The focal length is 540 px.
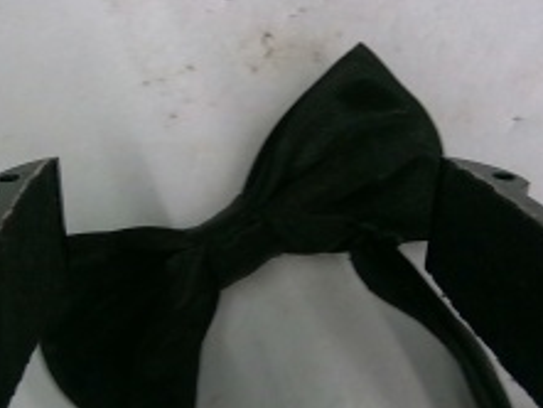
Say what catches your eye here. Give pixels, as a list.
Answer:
- black bow tie (310, 183)

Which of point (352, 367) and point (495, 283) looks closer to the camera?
point (495, 283)

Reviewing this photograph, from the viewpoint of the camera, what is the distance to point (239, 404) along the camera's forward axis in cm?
12.3

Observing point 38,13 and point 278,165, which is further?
point 38,13

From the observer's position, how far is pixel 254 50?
139 millimetres

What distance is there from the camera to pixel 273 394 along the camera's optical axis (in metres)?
0.124

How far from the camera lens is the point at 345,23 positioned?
142mm

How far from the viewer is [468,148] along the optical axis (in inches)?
5.43

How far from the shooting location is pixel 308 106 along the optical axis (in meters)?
0.099

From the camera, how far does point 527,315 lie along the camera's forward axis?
80mm

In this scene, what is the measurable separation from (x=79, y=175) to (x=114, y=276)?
43 mm

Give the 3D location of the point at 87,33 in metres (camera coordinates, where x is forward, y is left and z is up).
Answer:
(0.137, 0.050, 0.046)

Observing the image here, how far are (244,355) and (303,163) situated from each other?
5.1 centimetres

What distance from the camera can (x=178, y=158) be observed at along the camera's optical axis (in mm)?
133

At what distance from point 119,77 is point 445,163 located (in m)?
0.084

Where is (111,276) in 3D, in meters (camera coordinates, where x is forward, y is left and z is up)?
(0.098, 0.030, -0.014)

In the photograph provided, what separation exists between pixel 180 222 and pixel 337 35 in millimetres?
64

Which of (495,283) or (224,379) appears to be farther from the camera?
(224,379)
